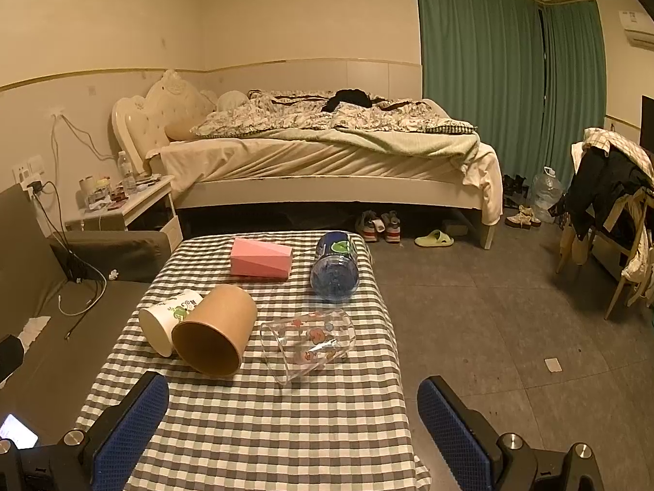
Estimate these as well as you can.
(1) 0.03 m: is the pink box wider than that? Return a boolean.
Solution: true
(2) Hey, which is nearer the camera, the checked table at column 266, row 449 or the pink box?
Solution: the checked table
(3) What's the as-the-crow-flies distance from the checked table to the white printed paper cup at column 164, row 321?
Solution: 0.192 m
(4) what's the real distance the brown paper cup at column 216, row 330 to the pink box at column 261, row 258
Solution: 0.198 m
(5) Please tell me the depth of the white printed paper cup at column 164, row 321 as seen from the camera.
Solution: 0.341 m
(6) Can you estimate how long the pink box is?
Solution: 0.099 m
